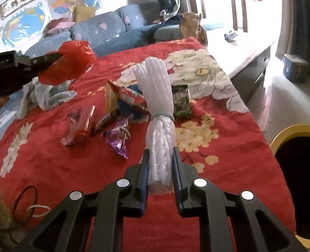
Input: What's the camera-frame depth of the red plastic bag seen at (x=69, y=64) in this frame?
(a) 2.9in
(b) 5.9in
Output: b
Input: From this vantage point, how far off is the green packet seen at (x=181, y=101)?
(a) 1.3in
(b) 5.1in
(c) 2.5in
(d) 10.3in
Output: d
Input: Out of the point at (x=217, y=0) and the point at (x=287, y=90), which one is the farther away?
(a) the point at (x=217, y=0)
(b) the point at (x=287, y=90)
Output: a
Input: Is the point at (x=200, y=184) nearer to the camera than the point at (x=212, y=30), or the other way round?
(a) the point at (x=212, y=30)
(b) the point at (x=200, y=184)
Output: b
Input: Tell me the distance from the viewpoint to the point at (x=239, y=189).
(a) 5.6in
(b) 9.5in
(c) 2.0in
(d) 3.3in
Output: a
